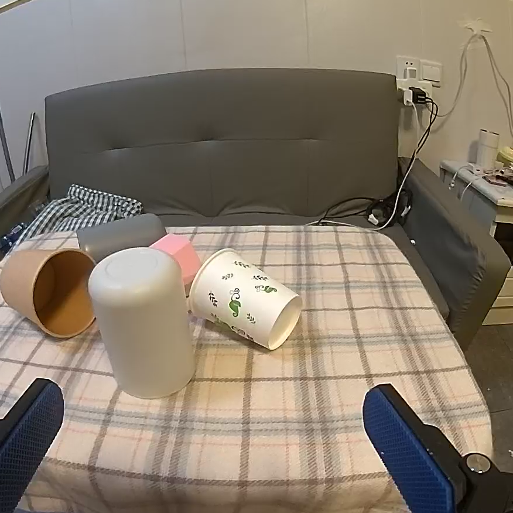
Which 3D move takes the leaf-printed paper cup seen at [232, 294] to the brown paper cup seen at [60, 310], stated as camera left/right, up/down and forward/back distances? 18.7 cm left, 2.2 cm down and 7.7 cm forward.
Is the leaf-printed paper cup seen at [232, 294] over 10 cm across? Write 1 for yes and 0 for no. 0
